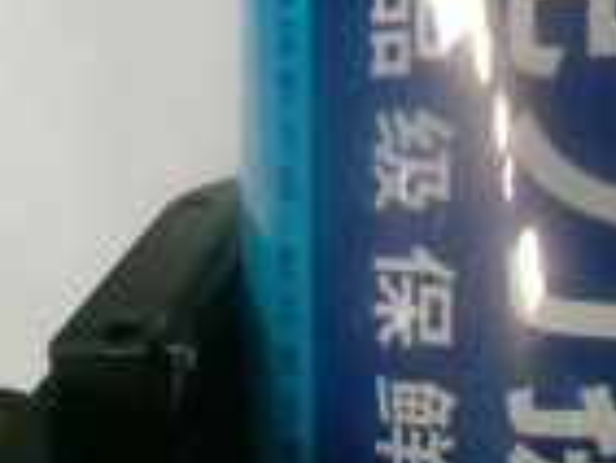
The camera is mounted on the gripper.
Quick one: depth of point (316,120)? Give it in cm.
It's about 7.4 cm away.
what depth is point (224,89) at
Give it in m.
Its depth is about 0.237 m.
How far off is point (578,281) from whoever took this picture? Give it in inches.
Roughly 2.6 in.
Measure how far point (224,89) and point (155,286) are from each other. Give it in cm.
Approximately 15.8 cm.
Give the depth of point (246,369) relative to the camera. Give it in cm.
Depth: 8.5 cm.
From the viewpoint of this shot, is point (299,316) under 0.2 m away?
yes
